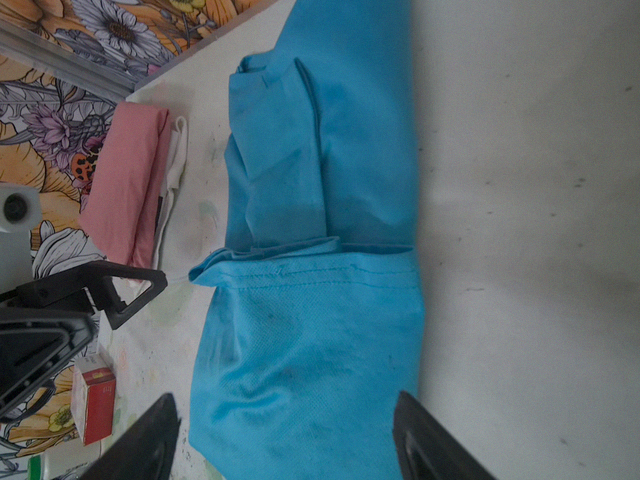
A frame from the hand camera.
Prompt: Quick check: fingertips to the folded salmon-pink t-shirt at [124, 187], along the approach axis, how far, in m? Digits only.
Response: 0.319

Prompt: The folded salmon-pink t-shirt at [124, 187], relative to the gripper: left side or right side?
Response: left

